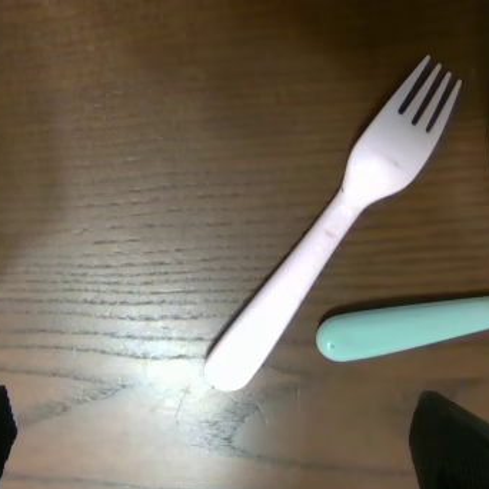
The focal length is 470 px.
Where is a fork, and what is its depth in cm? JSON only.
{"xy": [391, 152], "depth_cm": 17.1}
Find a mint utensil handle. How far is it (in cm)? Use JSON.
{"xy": [362, 335], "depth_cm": 20.1}
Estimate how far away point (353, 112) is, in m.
0.178
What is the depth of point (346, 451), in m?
0.225
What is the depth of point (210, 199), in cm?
19.2
